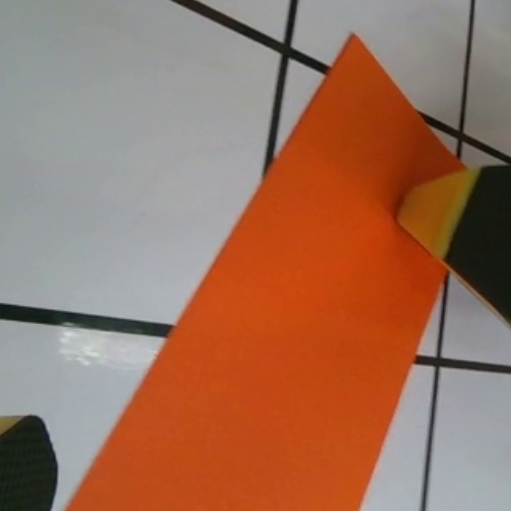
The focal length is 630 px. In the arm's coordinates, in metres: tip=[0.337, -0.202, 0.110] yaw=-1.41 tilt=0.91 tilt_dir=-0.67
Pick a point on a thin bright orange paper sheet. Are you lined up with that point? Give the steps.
Thin bright orange paper sheet: pixel (226, 484)
Spot straight below the gripper: (82, 373)
Error right in the image ≈ 0.045 m
Error up in the image ≈ -0.039 m
Image right, in the arm's axes = (cos(yaw), sin(yaw)) = (cos(-1.41), sin(-1.41)) = (0.160, -0.987)
Image up, in the arm's axes = (-sin(yaw), cos(yaw)) = (0.987, 0.160)
Move = error right × image right + error up × image up = 0.045 × (0.160, -0.987) + (-0.039) × (0.987, 0.160) = (-0.031, -0.051) m
Target = tip + move = (0.337, -0.202) + (-0.031, -0.051) = (0.306, -0.253) m
Distance to move = √((-0.031)² + (-0.051)²) = 0.060 m
Lined up (within 0.02 m)? 0.060 ≥ 0.02, so no
